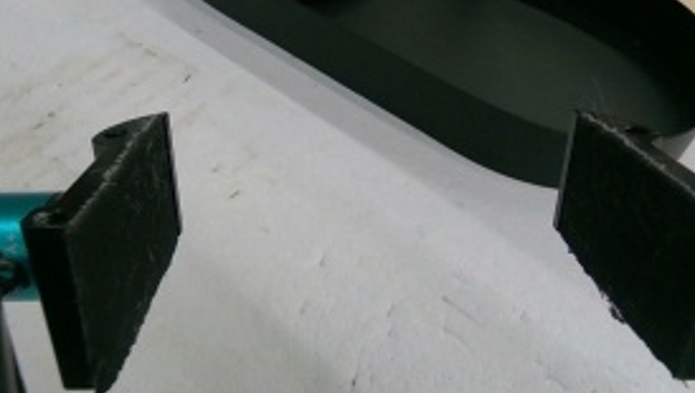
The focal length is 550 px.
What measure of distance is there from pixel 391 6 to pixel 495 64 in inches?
2.65

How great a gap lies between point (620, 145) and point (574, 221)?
2.2cm

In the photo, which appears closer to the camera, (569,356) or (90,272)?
(90,272)

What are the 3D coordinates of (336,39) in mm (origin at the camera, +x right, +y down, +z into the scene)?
(-5, -68, 237)

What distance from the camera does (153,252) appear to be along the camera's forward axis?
0.322 ft

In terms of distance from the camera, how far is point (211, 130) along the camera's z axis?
0.224m

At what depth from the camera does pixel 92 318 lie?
2.95 inches

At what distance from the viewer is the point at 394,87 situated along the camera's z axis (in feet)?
0.766

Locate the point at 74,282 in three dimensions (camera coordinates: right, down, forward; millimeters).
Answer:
(-35, 11, 70)

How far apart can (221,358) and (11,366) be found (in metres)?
0.115

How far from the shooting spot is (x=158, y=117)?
0.103m

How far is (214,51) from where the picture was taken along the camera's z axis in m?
0.257

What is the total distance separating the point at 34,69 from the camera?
234 millimetres

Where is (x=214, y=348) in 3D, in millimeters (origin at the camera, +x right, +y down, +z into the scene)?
(-40, 46, 167)

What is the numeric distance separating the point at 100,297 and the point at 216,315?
0.326ft

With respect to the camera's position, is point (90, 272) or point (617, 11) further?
point (617, 11)

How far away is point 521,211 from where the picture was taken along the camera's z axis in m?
0.218

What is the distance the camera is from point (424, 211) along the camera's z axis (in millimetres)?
211

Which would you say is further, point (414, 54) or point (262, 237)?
point (414, 54)

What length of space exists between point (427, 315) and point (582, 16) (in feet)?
0.721

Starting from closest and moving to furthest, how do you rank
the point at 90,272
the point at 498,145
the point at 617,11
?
the point at 90,272, the point at 498,145, the point at 617,11

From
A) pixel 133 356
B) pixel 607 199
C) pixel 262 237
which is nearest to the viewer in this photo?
pixel 607 199

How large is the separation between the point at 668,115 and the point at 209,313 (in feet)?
0.761
